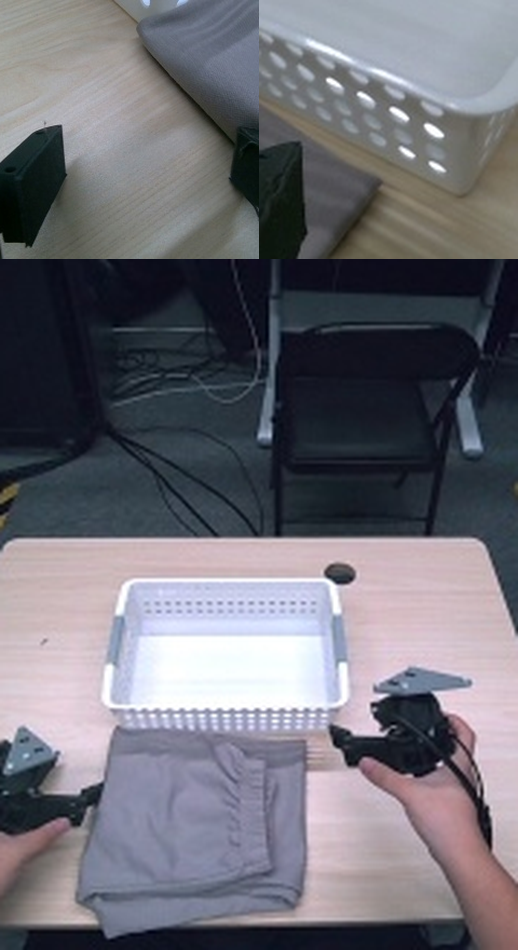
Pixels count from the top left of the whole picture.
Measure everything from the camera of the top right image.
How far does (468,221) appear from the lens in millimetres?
209

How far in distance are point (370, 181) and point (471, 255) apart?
0.176 ft

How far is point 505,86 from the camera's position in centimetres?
14.6

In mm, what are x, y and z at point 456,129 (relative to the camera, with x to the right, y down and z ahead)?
(23, 0, 161)

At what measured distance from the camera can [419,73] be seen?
257 millimetres

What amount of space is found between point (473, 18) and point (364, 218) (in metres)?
0.135

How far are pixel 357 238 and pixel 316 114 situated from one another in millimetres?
62

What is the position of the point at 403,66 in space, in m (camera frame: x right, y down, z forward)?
(0.008, -0.034, 0.261)

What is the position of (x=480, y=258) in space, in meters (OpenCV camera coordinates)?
(0.039, 0.055, 0.199)

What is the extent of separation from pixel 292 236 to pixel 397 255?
123 mm

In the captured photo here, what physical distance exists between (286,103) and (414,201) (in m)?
0.081

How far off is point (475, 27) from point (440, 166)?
0.106 m

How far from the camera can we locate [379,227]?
211mm

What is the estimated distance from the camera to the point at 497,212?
0.687 ft

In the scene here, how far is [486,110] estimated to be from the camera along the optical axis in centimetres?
14.1

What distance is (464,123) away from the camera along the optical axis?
15.5 centimetres

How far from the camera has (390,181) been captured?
223mm

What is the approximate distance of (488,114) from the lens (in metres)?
0.141
